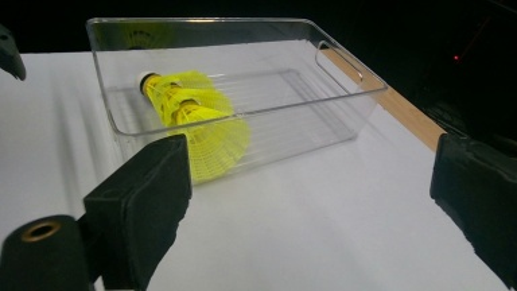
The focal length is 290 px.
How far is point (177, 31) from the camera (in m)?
0.310
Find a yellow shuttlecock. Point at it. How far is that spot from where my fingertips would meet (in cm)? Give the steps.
Where the fingertips would meet: at (307, 151), depth ≈ 11.2 cm
Yellow shuttlecock: at (185, 105), depth ≈ 25.1 cm
Ahead = object depth − fingertip depth = 25.1 − 11.2 = 13.9 cm
Right of the fingertips ≈ -9.4 cm
Down from the fingertips ≈ -2.9 cm
Straight-line distance = √(ahead² + right² + down²) = √(13.9² + (-9.4)² + (-2.9)²) = 17.0 cm
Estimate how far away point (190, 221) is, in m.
0.227
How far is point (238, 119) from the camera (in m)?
0.217
